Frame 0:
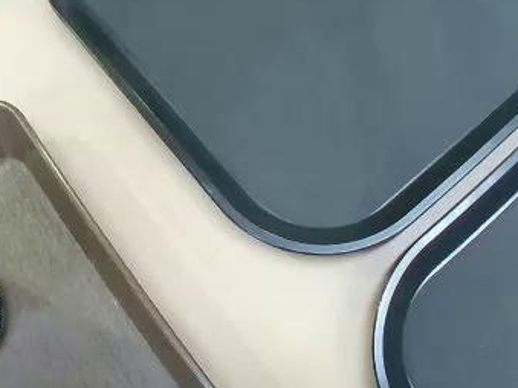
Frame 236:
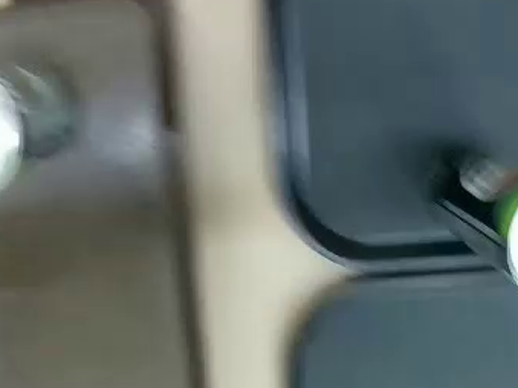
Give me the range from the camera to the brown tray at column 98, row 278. 33.4 cm.
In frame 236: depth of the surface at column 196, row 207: 32.9 cm.
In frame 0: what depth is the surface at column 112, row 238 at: 25.7 cm.
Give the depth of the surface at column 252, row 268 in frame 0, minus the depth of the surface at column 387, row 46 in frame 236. -6.4 cm.
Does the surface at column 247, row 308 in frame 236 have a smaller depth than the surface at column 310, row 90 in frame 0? No.
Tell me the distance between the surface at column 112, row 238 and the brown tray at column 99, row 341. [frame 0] 4.9 cm.
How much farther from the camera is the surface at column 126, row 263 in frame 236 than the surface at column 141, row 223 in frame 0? 7.6 cm.
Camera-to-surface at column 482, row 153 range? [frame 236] 32.8 cm.
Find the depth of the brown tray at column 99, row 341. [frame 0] 24.2 cm.
